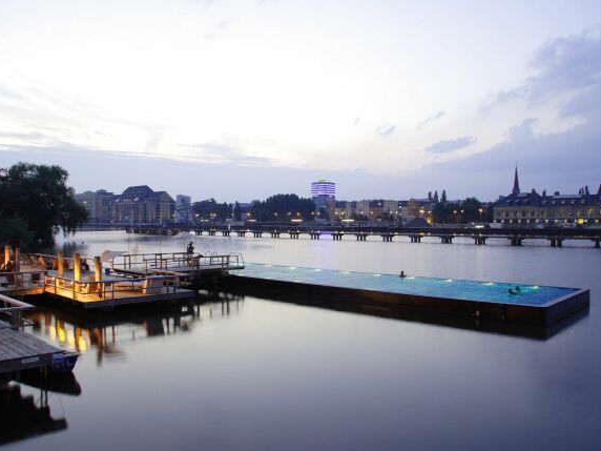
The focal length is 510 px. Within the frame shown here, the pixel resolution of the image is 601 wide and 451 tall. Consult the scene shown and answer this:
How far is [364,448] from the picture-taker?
10.8 meters

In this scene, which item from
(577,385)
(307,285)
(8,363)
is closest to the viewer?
(8,363)

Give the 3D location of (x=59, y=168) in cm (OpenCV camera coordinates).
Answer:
(-3697, -868, 7710)

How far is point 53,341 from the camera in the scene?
61.6 feet

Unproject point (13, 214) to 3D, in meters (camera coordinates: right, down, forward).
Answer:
(-38.93, -1.41, 68.00)

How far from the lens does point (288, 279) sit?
32459 mm

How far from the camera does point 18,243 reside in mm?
55860

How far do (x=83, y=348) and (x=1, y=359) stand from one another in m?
6.35

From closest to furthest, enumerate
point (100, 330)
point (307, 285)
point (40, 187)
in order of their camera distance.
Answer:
point (100, 330) < point (307, 285) < point (40, 187)

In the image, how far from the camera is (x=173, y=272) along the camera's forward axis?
2860cm

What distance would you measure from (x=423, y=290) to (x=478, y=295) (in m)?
2.88

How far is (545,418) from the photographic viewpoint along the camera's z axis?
1253 cm

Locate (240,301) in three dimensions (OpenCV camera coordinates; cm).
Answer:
(-353, 443, 2958)

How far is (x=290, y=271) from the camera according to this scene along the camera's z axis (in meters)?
37.4

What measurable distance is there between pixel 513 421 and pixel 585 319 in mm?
14981

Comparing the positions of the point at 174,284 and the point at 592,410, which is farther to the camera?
the point at 174,284

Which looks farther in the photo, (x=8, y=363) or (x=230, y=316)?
(x=230, y=316)

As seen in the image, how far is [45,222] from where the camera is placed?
7272cm

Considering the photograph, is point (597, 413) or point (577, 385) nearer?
point (597, 413)

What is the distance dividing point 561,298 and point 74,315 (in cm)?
2314

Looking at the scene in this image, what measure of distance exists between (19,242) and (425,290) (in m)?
47.0

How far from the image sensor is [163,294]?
79.7 feet

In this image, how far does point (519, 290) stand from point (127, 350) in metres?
19.7
